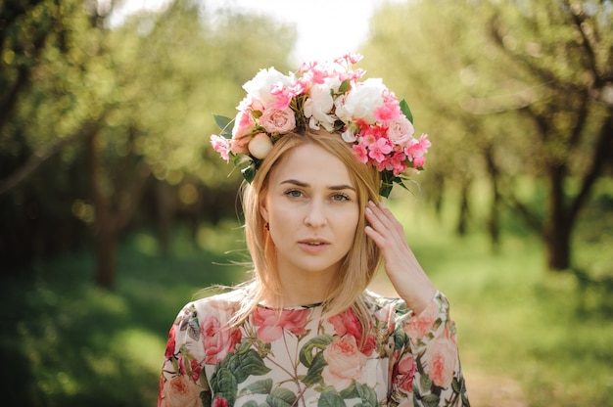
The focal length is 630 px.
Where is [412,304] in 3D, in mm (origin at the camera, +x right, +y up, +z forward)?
(425, -405, 2506)

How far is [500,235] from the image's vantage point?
20531 mm

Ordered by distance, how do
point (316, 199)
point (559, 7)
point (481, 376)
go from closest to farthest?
1. point (316, 199)
2. point (559, 7)
3. point (481, 376)

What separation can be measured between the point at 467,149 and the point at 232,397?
37.1 ft

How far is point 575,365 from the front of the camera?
723 centimetres

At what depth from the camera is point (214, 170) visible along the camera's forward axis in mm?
19766

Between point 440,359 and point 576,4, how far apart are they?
4.24 m

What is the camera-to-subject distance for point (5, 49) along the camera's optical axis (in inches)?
173

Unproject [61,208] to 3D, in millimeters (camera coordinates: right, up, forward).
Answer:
(-6268, -138, 16016)

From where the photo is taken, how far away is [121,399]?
626 centimetres

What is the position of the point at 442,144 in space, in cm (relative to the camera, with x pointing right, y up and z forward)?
(288, 126, 1330)

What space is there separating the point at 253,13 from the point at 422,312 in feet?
67.4

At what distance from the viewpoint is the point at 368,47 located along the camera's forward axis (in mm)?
17344

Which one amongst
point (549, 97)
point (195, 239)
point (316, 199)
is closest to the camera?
point (316, 199)

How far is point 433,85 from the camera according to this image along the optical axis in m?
11.4

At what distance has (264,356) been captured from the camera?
2578 mm

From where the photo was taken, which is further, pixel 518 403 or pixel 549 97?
pixel 549 97

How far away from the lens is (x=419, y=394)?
8.04ft

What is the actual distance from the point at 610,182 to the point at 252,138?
2065cm

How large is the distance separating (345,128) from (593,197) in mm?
16988

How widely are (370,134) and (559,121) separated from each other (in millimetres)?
9106

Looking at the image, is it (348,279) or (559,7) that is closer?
(348,279)

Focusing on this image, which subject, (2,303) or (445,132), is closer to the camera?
(2,303)
